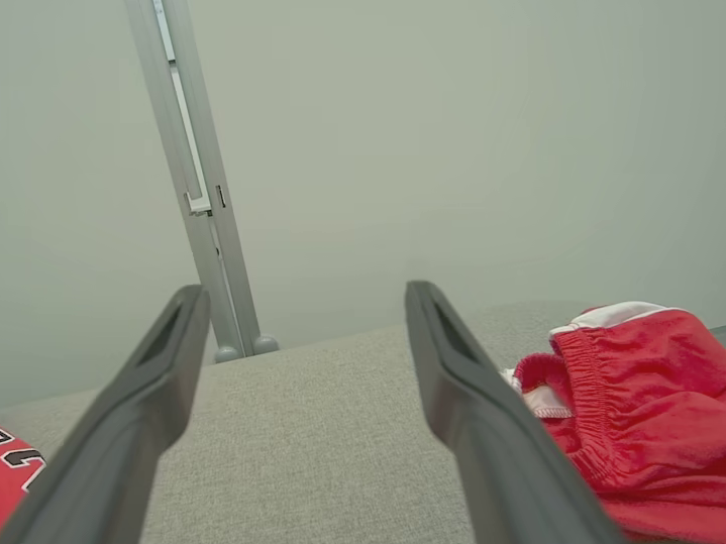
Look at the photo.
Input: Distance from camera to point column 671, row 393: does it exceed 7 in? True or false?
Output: True.
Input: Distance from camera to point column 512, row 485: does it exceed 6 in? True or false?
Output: False.
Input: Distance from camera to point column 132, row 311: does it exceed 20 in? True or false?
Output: True.
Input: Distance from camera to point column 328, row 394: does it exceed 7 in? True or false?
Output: True.
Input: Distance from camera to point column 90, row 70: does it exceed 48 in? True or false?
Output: False.
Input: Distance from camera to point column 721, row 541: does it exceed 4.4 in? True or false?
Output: True.
